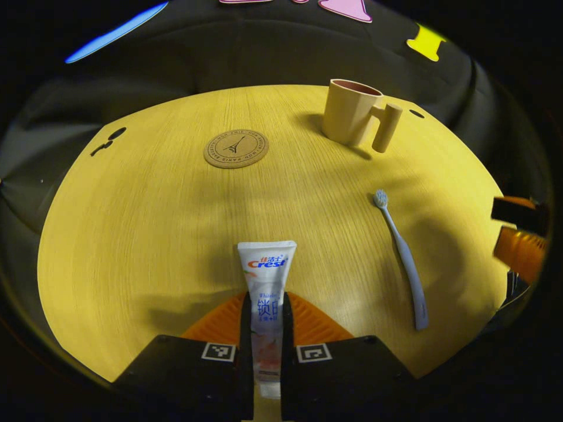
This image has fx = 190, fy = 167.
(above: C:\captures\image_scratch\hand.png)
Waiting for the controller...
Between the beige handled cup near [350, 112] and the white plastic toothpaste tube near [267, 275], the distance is 23 cm.
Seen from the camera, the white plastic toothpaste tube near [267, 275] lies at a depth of 13 cm.
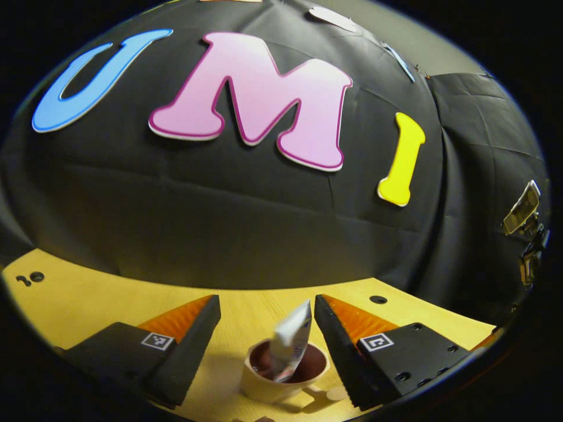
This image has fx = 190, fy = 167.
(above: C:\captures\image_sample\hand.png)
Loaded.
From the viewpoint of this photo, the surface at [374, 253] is 49 cm away.
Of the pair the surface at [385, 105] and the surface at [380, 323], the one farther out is the surface at [385, 105].
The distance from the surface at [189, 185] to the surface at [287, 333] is 26 cm.
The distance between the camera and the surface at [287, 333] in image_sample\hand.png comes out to 11 cm.
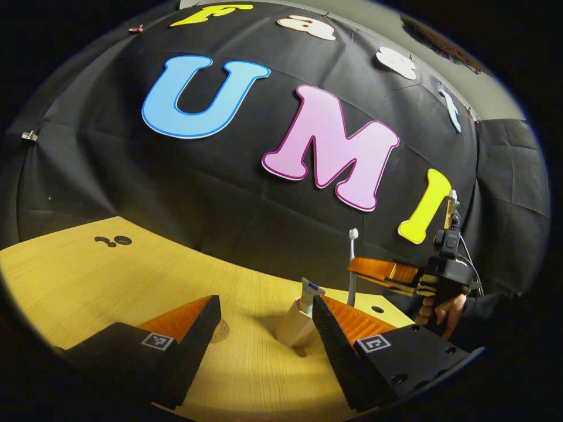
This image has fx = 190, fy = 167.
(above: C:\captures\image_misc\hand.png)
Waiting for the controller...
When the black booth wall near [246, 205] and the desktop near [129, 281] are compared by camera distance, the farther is the black booth wall.
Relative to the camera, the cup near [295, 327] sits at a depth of 26 cm.
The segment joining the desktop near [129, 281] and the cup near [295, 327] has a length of 32 cm.
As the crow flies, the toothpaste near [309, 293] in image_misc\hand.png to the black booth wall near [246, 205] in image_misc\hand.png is 30 cm.
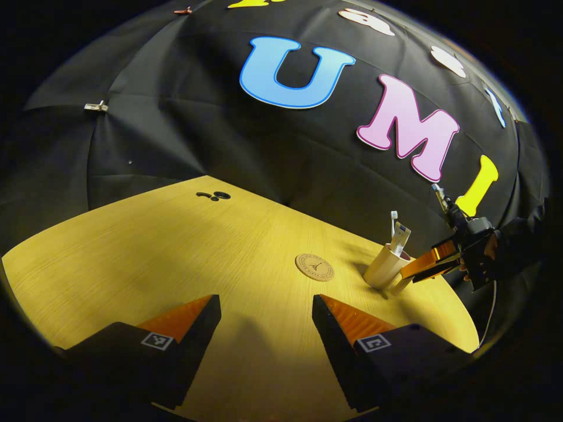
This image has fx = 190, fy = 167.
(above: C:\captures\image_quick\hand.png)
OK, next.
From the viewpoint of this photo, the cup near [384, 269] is 34 cm away.
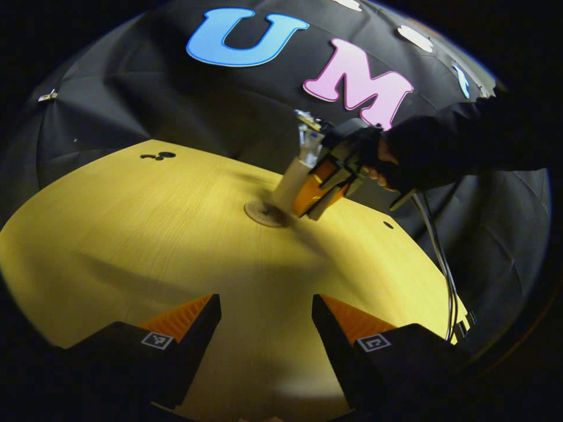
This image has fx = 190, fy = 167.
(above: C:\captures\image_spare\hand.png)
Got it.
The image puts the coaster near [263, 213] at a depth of 37 cm.
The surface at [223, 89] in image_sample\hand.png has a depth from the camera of 24 cm.
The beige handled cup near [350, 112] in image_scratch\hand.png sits 20 cm from the camera.
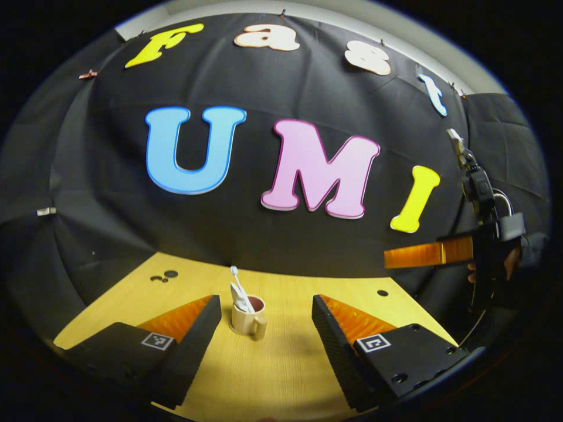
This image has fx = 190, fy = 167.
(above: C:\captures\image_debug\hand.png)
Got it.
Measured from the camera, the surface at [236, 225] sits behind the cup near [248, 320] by 24 cm.
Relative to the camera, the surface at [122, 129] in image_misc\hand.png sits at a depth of 35 cm.
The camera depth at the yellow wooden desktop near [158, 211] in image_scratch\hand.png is 18 cm.
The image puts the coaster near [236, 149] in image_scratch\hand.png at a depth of 23 cm.
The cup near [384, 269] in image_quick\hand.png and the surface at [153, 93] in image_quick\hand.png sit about 91 cm from each other.
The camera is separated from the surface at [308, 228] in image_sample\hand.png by 38 cm.
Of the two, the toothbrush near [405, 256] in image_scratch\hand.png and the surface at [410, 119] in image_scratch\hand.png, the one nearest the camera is the toothbrush near [405, 256] in image_scratch\hand.png.
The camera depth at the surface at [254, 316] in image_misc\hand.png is 32 cm.
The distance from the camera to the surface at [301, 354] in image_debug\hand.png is 32 cm.
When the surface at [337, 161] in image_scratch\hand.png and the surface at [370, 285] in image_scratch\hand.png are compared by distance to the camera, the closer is the surface at [370, 285] in image_scratch\hand.png.
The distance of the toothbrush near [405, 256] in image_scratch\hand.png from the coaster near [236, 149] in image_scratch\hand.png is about 25 cm.
